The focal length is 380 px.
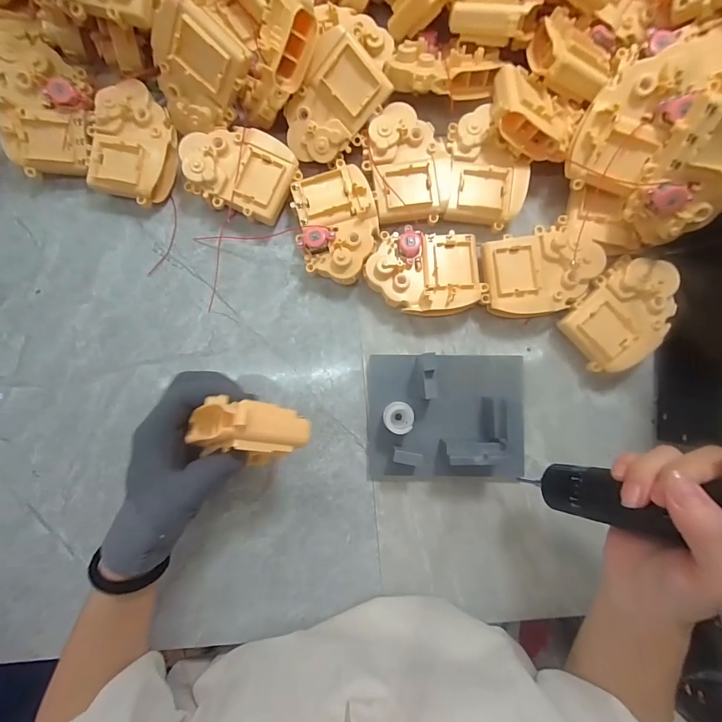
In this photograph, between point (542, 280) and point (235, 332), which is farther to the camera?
point (235, 332)

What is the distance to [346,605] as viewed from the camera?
0.339 meters

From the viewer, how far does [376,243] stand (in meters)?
0.337

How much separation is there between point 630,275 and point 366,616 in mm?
382

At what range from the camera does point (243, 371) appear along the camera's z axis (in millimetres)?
355

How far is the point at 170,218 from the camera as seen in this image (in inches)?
14.49

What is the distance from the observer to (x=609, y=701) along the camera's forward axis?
10.04 inches

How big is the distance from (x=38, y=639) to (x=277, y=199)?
1.512ft

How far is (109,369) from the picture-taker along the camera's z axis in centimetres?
35.5

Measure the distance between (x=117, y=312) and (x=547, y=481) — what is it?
0.398 metres

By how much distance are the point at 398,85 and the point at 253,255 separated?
200 millimetres

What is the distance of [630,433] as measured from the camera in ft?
1.148

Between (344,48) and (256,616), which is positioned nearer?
(344,48)

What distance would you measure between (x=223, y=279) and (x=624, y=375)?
38.3 centimetres

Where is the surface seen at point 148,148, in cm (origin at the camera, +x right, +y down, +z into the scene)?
(-18.8, -18.8, 33.8)

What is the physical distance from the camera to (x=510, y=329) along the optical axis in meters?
0.356

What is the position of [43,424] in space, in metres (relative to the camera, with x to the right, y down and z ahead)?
(-0.295, 0.059, 0.354)

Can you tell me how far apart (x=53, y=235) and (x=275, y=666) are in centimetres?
42.6

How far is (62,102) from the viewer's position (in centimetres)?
33.3

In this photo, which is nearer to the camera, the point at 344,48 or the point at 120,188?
the point at 344,48

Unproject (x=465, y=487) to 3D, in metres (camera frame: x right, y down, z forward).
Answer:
(0.093, 0.114, 0.341)
